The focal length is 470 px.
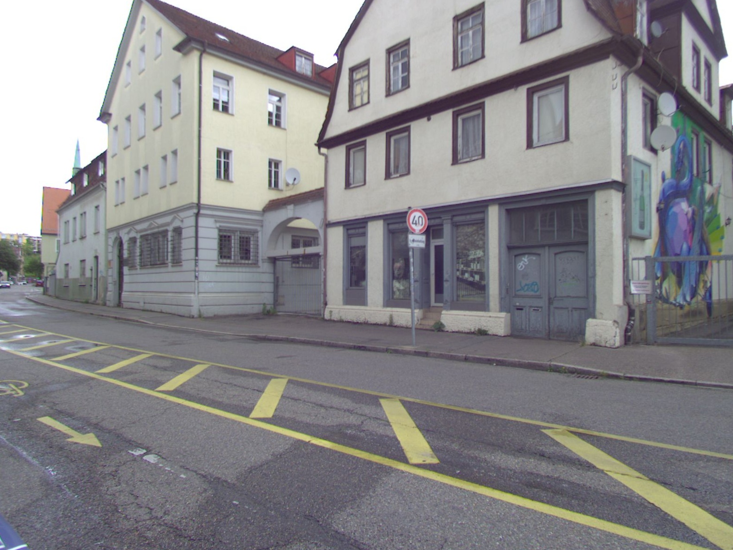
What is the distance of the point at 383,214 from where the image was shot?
15.4m

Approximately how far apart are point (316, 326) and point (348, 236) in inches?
135

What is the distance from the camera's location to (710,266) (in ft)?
52.5

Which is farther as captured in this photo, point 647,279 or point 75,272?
point 75,272

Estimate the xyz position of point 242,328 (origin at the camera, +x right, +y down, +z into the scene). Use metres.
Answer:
(-4.22, 1.77, 15.64)

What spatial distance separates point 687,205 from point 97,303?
2965 centimetres

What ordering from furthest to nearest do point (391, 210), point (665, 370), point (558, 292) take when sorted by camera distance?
point (391, 210) → point (558, 292) → point (665, 370)

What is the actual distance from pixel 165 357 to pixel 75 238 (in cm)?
3079

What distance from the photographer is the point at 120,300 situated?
26274 mm

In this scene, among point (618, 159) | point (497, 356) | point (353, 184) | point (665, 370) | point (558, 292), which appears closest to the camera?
point (665, 370)

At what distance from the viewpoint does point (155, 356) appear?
920cm

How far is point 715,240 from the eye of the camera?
54.3ft

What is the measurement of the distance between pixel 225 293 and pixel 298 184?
19.9ft

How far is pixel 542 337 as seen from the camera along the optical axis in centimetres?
1202

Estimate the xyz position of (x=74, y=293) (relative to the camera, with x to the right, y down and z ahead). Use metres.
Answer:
(-21.09, 1.31, 32.89)

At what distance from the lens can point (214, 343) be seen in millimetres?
12483

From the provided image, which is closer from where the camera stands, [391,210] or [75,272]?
[391,210]

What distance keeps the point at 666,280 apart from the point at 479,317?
5.17 m

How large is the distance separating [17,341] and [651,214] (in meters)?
16.5

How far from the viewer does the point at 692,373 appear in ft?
26.3

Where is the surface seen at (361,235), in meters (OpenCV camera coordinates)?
(-0.19, -1.35, 16.53)

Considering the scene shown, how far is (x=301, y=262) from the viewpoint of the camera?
72.4 feet

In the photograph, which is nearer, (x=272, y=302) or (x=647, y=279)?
(x=647, y=279)
